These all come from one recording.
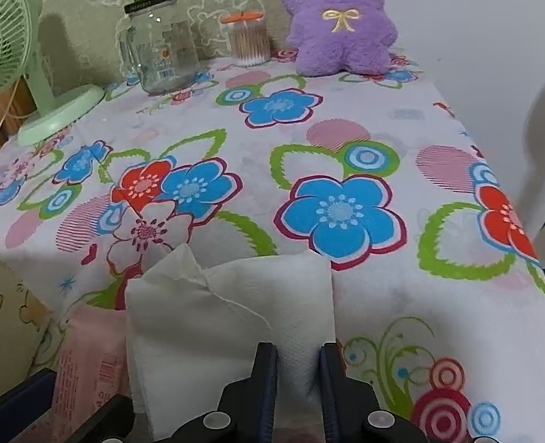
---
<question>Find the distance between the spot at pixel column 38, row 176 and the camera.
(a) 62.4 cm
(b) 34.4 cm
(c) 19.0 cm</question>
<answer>(b)</answer>
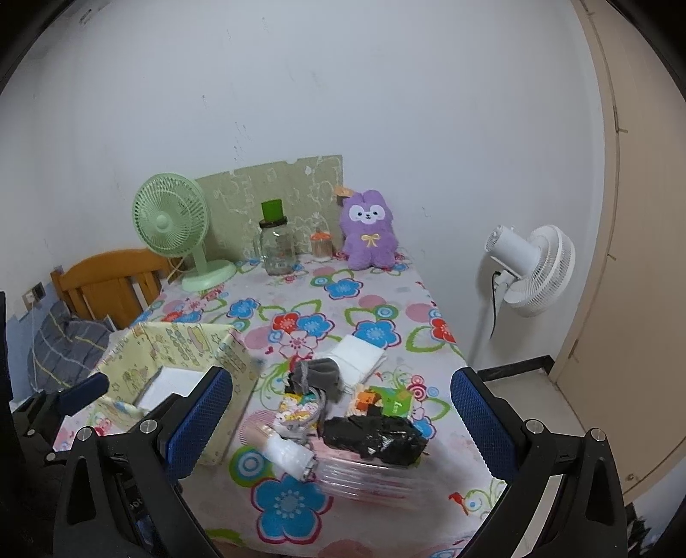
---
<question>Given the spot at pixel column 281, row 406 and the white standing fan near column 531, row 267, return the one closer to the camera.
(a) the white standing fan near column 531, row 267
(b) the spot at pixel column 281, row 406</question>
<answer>(b)</answer>
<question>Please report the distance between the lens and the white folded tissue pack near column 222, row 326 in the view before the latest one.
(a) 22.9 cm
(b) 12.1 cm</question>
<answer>(b)</answer>
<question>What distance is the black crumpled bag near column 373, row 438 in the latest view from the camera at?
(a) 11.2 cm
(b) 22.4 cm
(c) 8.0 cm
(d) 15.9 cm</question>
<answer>(b)</answer>
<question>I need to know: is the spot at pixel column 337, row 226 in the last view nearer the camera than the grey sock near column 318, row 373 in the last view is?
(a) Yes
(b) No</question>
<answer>(b)</answer>
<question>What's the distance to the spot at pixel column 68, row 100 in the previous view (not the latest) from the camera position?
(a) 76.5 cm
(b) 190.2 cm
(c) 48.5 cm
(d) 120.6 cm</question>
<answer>(c)</answer>
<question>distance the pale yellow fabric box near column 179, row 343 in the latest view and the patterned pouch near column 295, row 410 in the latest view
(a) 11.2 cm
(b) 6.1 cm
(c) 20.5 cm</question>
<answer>(c)</answer>
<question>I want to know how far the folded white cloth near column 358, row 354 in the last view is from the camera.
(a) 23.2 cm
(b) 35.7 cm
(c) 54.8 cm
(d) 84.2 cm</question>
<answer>(b)</answer>
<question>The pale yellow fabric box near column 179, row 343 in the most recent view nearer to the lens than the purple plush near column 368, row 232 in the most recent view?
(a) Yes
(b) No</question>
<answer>(a)</answer>
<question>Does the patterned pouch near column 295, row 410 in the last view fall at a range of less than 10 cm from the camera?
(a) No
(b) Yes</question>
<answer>(a)</answer>
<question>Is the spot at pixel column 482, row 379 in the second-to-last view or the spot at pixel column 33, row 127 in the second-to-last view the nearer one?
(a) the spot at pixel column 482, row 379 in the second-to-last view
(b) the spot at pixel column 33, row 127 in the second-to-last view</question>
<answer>(a)</answer>
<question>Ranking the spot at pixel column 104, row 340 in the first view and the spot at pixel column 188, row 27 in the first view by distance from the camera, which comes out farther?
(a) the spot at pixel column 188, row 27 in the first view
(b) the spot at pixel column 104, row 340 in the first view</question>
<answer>(a)</answer>
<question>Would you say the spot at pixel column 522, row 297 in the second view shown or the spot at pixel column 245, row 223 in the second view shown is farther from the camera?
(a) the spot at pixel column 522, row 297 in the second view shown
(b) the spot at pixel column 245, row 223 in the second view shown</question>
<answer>(b)</answer>
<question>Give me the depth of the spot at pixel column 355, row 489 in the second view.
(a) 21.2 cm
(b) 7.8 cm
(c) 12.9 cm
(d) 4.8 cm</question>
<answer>(a)</answer>
